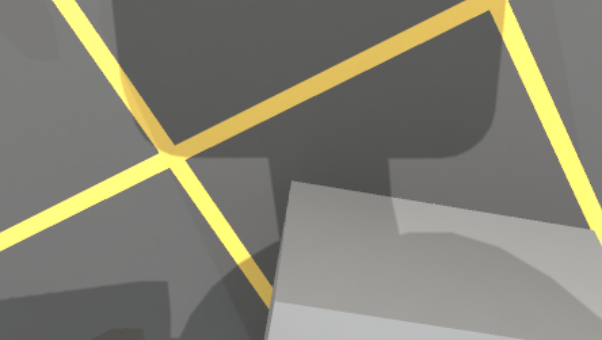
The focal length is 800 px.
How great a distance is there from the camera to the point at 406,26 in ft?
0.31

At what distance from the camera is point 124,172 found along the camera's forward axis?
105mm

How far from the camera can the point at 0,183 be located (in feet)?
0.35

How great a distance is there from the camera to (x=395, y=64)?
3.78 inches

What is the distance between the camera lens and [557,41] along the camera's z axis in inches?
3.68

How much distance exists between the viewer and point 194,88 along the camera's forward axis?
0.10m

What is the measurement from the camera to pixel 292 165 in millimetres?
103

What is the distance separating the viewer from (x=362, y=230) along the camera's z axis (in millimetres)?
96
